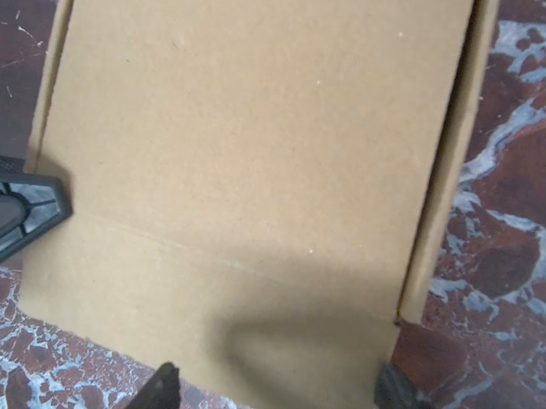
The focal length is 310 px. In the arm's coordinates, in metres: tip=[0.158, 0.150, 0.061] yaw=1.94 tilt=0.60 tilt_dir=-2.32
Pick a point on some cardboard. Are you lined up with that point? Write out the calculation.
Cardboard: at (253, 64)
Spot straight below the gripper: (278, 365)
Offset right in the picture ≈ -0.007 m
Offset up in the picture ≈ 0.095 m
Picture right, in the arm's axes = (cos(yaw), sin(yaw)) = (cos(1.94), sin(1.94)) = (-0.361, 0.933)
Picture up, in the arm's axes = (-sin(yaw), cos(yaw)) = (-0.933, -0.361)
Move = offset right · picture right + offset up · picture up = -0.007 · (-0.361, 0.933) + 0.095 · (-0.933, -0.361) = (-0.086, -0.041) m
Goal = tip + move = (0.158, 0.150) + (-0.086, -0.041) = (0.072, 0.109) m
Length of the move = √((-0.086)² + (-0.041)²) = 0.095 m
Lined up (within 0.02 m)? 0.095 ≥ 0.02, so no
